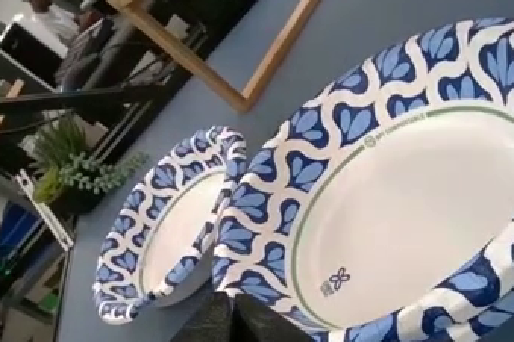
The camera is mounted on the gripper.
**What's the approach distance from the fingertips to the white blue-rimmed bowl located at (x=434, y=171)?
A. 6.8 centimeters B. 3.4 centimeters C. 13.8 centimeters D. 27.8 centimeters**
C

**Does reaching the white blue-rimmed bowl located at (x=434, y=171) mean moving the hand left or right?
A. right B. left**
A

